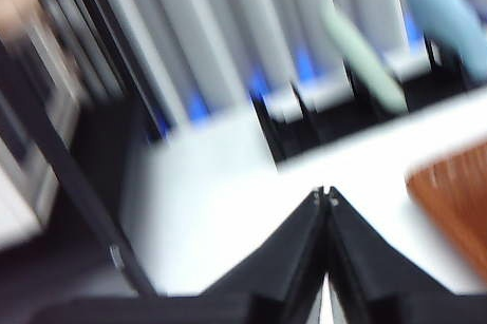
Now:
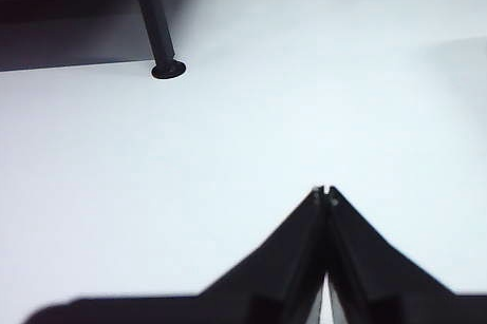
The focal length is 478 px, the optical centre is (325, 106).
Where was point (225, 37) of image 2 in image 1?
[189, 251]
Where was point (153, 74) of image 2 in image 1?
hidden
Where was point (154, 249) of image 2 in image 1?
out of view
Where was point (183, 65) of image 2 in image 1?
hidden
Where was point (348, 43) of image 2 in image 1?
hidden
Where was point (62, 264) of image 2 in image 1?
out of view
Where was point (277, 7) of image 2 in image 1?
[224, 202]
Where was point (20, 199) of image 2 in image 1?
out of view
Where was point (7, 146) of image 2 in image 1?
out of view
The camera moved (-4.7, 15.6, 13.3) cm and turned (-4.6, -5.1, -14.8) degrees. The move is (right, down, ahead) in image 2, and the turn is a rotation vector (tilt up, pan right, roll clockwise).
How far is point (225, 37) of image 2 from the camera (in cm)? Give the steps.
Same point in image 1: (189, 251)
Lens distortion: small
Without the rotation = (189, 251) rotated by (4.6, 5.1, 14.8) degrees = (209, 175)
Shift in y = 175 - 37 = 138 px
Pixels from centre = 175 - 106 = 69 px
Depth = (focal length × move down - pixels from centre × move ahead) / shift = (478 × 15.6 - 69 × 13.3) / 138 = (7456.8 - 917.7) / 138 = 6539.1 / 138 = 47.4 cm
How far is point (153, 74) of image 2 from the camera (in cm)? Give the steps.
Same point in image 1: hidden, so can't triangulate
Estimated depth ≈ 41.5 cm
